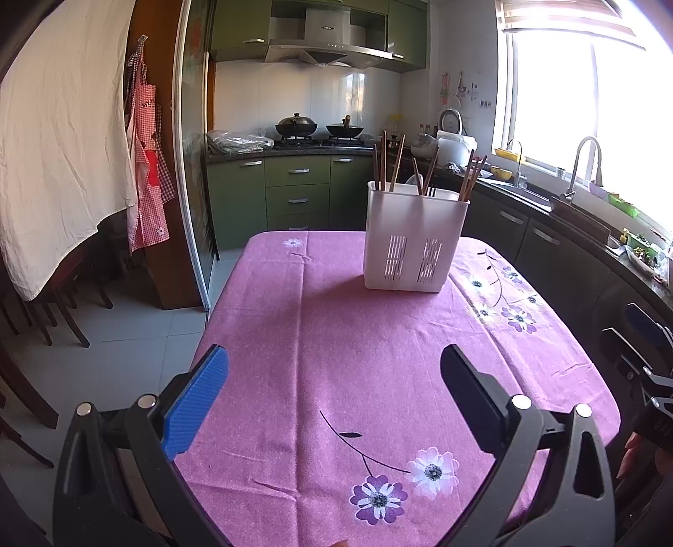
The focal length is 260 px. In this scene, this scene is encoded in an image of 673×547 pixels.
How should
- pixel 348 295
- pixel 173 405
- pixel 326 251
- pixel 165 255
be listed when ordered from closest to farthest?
pixel 173 405 → pixel 348 295 → pixel 326 251 → pixel 165 255

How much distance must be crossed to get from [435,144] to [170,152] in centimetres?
147.7

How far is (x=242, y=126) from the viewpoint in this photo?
1.79 metres

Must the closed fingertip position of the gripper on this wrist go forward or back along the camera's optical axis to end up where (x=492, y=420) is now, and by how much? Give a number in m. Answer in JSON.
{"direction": "back", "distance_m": 0.068}

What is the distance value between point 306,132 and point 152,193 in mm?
1254

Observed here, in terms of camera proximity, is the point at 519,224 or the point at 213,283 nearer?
the point at 519,224

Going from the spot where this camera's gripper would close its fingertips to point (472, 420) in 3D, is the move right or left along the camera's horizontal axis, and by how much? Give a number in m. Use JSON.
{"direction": "right", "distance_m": 0.051}

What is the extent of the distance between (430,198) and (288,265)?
265mm

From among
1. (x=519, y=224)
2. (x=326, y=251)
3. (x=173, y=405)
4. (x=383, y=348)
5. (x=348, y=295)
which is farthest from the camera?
(x=519, y=224)

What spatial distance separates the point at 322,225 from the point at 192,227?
105.8 cm

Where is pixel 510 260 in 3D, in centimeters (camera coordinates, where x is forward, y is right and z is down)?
(90.0, 74.2, -6.7)

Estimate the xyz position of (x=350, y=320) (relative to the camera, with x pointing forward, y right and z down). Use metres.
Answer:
(0.343, 0.022, 0.059)

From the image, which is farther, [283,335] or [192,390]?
[283,335]

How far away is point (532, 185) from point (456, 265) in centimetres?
126.1

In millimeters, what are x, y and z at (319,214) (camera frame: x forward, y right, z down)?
(1915, -108, -466)

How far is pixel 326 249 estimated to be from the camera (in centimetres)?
51.5

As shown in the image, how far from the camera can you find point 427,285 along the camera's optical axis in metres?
0.40

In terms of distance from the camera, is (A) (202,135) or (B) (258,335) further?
(A) (202,135)

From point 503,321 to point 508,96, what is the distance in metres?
1.82

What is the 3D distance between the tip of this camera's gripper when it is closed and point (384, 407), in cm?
15.1

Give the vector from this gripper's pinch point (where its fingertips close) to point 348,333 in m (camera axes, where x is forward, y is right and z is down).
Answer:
(0.191, 0.019, 0.038)

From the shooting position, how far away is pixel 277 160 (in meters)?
1.60

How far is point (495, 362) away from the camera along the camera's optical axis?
27.6cm

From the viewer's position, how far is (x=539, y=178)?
108.4cm

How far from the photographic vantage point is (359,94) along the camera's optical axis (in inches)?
76.95

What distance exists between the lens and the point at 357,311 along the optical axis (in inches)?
14.20

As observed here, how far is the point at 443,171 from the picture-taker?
120.5 cm
